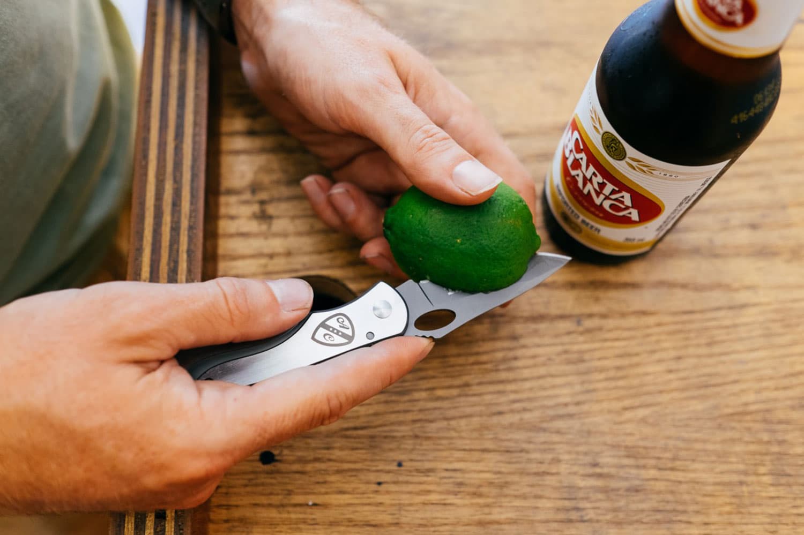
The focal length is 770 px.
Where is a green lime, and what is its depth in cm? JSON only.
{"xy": [463, 240], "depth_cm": 28.1}
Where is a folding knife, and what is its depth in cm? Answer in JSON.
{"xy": [356, 327], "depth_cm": 28.6}
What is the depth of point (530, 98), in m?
0.382
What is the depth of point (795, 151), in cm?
37.3
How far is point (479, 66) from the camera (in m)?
0.387
